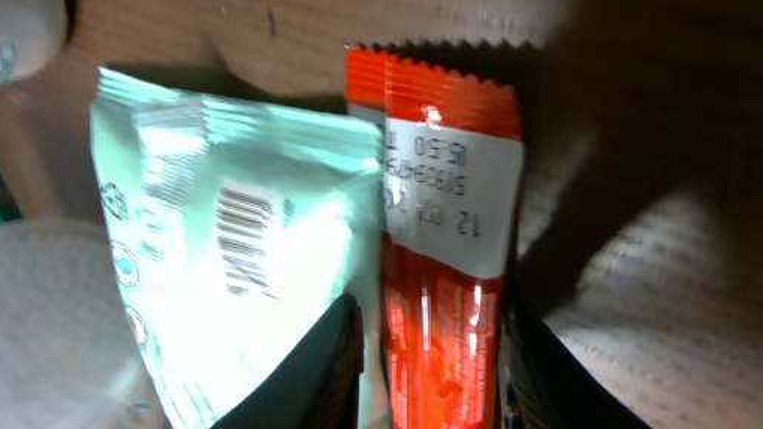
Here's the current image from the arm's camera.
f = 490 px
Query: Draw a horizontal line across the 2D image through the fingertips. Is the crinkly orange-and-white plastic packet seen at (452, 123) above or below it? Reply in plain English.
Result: The crinkly orange-and-white plastic packet seen at (452, 123) appears above the fingertips in the 2D image.
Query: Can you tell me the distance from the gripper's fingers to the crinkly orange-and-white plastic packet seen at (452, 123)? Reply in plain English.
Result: Right now, the crinkly orange-and-white plastic packet seen at (452, 123) is 1.8 in from the gripper tips.
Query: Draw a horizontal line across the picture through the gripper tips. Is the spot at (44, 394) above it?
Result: No.
